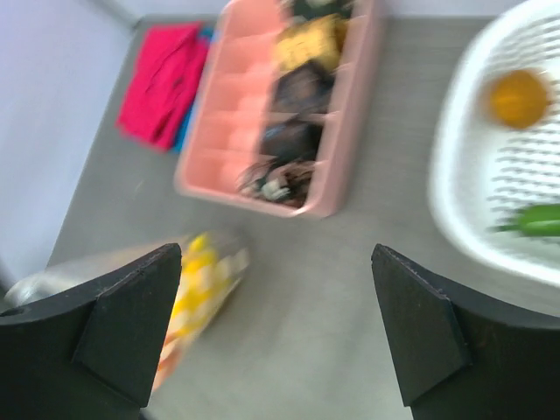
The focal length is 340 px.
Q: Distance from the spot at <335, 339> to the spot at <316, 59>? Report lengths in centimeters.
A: 33.8 cm.
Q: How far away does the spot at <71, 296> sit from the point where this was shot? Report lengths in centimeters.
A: 8.6 cm.
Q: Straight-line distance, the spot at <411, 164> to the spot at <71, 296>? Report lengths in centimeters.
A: 39.2 cm.
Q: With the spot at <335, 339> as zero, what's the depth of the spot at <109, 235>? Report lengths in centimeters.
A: 30.0 cm.
